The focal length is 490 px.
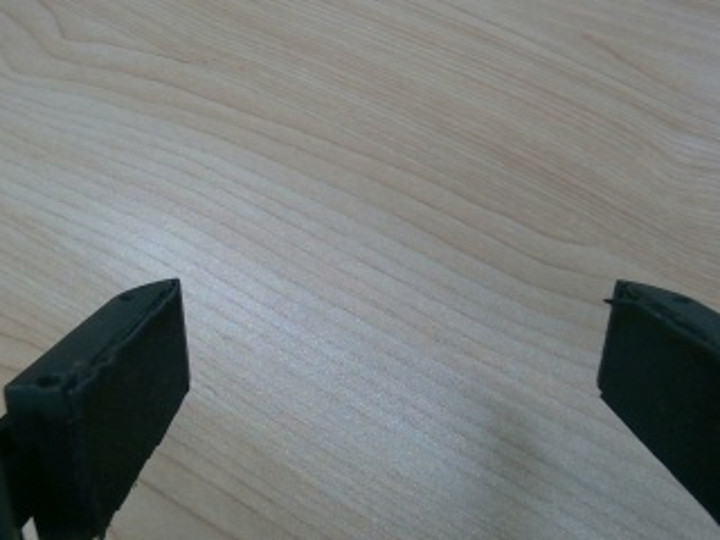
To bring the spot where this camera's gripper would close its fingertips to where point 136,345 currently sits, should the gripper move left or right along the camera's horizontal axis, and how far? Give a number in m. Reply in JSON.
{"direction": "left", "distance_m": 0.041}

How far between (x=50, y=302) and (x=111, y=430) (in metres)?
0.098

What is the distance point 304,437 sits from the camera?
0.416 ft

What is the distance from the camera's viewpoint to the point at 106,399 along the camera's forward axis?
0.066 m

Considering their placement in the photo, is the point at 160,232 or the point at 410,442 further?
the point at 160,232

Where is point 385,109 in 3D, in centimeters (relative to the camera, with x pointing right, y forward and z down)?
(0.9, 18.1, -5.9)

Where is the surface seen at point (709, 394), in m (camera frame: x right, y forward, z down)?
(0.049, 0.069, 0.018)

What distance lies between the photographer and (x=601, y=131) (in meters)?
0.175

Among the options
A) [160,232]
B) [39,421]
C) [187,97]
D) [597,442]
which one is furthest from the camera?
[187,97]

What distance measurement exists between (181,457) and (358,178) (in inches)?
3.96

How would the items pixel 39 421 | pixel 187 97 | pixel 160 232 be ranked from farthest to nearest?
pixel 187 97 → pixel 160 232 → pixel 39 421

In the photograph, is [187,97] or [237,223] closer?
[237,223]

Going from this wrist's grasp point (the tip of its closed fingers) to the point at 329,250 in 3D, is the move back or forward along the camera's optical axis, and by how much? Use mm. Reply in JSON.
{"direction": "forward", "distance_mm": 40}

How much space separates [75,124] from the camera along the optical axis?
0.179m

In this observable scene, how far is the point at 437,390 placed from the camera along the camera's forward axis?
0.132 meters

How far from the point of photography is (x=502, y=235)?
155mm

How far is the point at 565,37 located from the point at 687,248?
0.101 m

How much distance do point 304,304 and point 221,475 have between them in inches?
2.01

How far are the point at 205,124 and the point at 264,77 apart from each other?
0.102 ft

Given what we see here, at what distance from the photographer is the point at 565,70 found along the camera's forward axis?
0.189 meters

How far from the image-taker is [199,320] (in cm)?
14.3

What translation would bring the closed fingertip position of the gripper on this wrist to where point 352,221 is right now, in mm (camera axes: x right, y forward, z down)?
(-9, 45, -24)

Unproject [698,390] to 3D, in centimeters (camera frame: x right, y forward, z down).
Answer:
(4.9, 7.1, 1.7)

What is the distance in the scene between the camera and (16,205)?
16.2 centimetres

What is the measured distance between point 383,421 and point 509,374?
3.7 centimetres

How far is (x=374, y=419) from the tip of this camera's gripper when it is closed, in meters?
0.035

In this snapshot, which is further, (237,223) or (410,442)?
(237,223)
